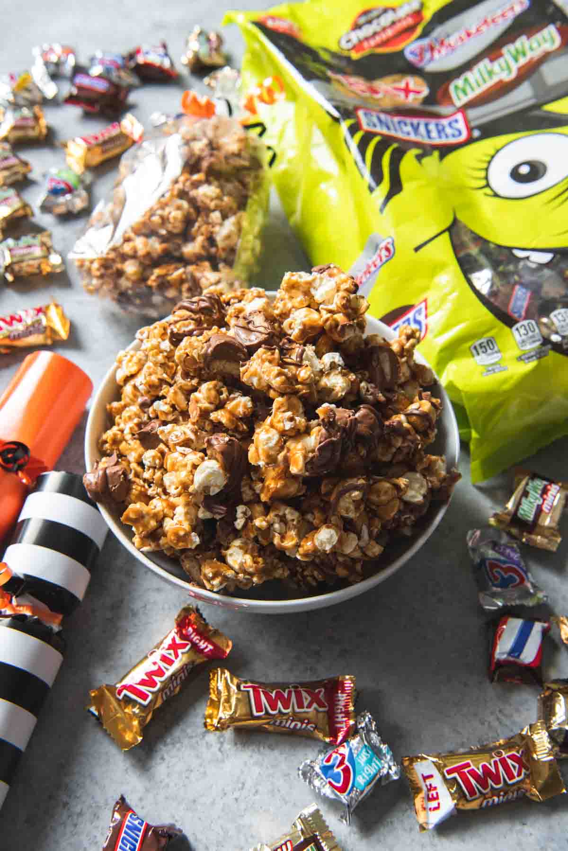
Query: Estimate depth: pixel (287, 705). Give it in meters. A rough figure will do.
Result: 0.54 m.
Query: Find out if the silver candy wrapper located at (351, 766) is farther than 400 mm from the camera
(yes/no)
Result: Yes.
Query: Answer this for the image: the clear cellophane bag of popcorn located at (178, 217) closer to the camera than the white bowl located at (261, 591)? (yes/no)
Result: No.
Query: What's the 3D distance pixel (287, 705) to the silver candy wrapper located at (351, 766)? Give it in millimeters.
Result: 43 mm.
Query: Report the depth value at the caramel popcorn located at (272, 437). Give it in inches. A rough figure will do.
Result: 19 in.
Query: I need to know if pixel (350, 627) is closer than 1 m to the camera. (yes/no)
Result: Yes.
